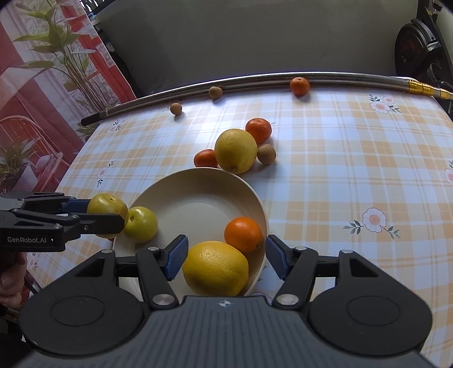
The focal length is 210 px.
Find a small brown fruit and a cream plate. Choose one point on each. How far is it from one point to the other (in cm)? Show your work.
Small brown fruit: at (266, 153), depth: about 26.2 cm
Cream plate: at (198, 198), depth: about 27.4 cm
Gap in the image plane: about 10.4 cm
Depth gap = 27.4 - 26.2 = 1.2 cm
Straight-line distance = sqrt(gap in the image plane^2 + depth gap^2) = sqrt(10.4^2 + 1.2^2) = 10.5 cm
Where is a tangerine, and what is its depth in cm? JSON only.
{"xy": [299, 85], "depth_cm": 33.3}
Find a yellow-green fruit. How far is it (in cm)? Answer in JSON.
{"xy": [106, 208], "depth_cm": 17.9}
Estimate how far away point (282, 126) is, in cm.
31.3
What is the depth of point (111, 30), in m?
1.12
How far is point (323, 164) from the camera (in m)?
0.25
